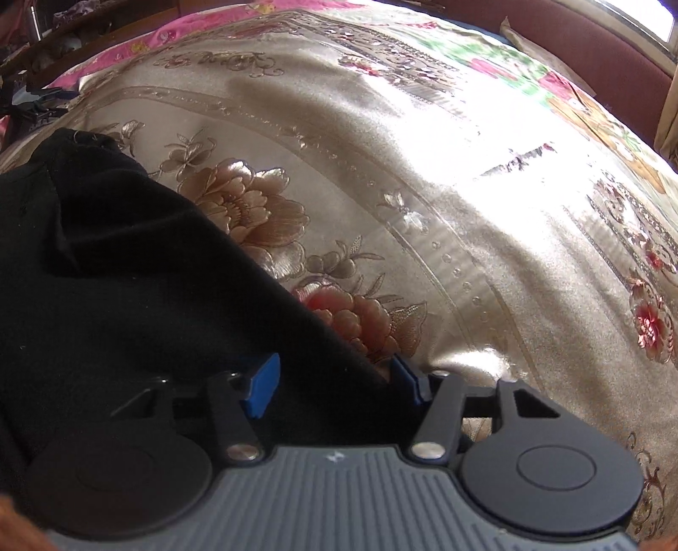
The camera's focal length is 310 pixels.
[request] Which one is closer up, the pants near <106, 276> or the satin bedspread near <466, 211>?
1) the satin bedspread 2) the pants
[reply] 2
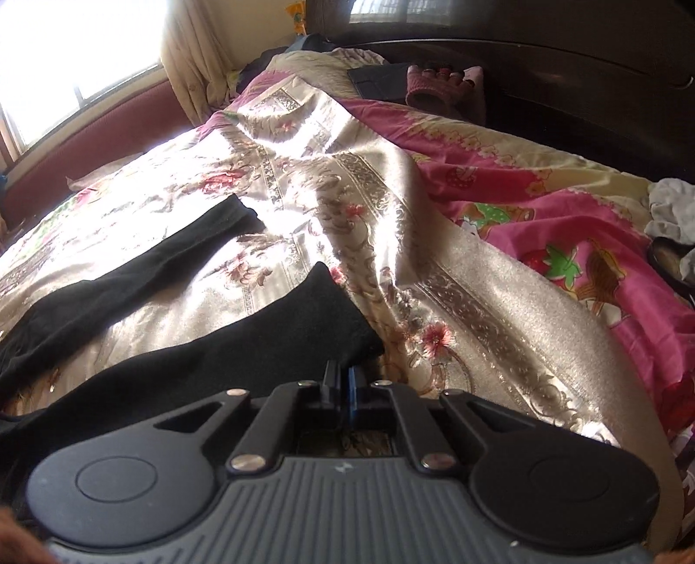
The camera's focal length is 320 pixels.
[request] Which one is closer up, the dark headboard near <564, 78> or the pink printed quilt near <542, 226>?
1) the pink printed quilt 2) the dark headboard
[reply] 1
